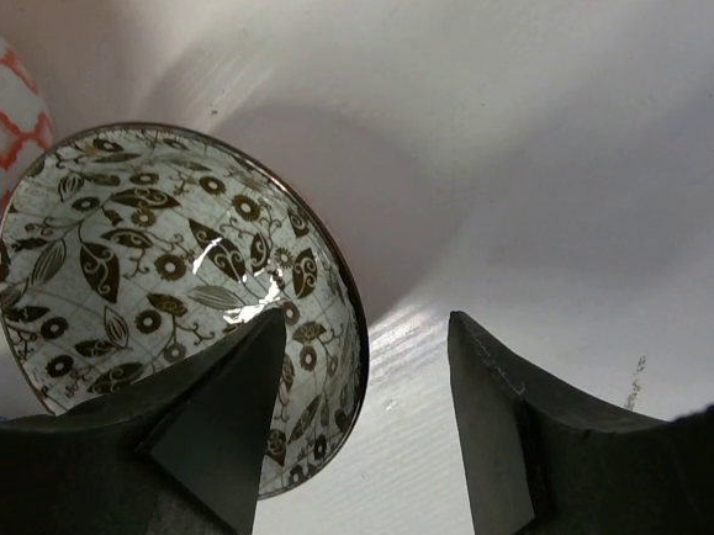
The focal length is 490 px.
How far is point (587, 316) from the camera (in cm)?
16.8
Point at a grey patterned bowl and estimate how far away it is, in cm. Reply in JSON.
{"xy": [147, 238], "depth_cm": 17.7}
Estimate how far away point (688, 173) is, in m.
0.149
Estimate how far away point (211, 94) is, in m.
0.174
